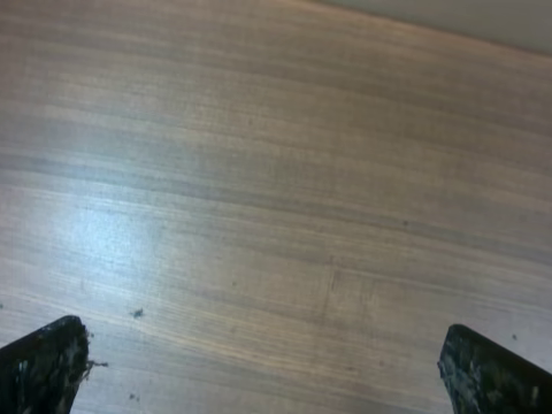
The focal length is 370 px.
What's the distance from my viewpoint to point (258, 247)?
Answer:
0.351 m
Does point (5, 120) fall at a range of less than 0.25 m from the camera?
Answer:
no
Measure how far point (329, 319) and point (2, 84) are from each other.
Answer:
0.404 m
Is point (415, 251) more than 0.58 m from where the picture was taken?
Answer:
no
